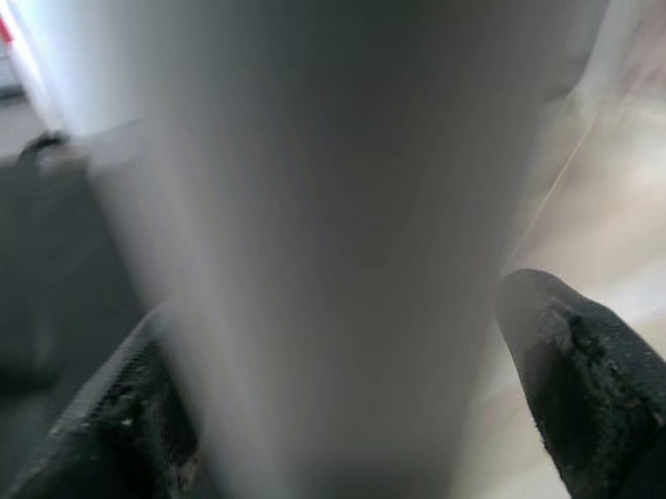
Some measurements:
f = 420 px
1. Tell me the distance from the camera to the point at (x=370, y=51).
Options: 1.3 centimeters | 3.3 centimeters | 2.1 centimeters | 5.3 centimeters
5.3 centimeters
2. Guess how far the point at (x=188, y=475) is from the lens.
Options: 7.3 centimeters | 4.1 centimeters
7.3 centimeters
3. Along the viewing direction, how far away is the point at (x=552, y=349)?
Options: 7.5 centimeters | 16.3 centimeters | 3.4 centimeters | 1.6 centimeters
7.5 centimeters
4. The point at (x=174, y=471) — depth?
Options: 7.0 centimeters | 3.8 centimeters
7.0 centimeters
